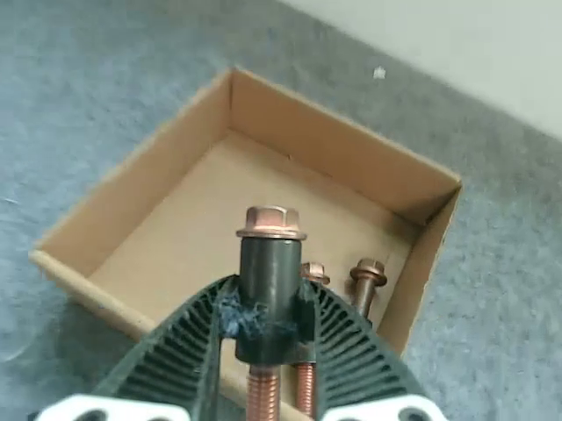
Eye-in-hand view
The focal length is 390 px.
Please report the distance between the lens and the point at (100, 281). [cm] 20.9 centimeters
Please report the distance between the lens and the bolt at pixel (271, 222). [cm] 11.0 centimeters
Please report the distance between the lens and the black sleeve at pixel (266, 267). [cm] 10.8 centimeters
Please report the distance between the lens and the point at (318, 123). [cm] 23.7 centimeters
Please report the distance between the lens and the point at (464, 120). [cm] 32.4 centimeters
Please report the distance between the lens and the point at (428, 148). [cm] 30.1 centimeters
